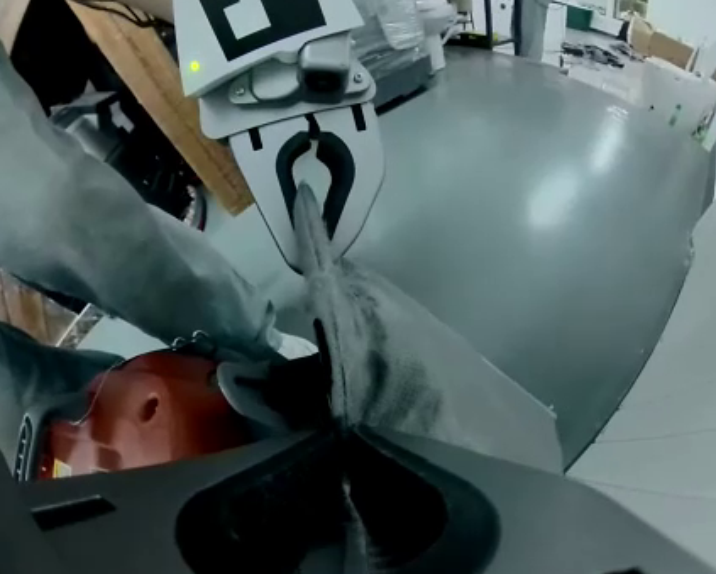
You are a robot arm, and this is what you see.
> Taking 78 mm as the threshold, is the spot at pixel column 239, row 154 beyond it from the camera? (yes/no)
Yes.
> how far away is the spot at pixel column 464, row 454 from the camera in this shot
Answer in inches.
Somewhere near 2.8 in.
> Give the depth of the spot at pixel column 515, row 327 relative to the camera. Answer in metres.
Depth: 0.490 m.
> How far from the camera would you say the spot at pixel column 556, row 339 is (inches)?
I'd estimate 17.8 in.
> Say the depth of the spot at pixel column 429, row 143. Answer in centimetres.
It's about 91.8 cm away.
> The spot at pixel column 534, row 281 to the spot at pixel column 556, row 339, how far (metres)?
I'd say 0.143 m.
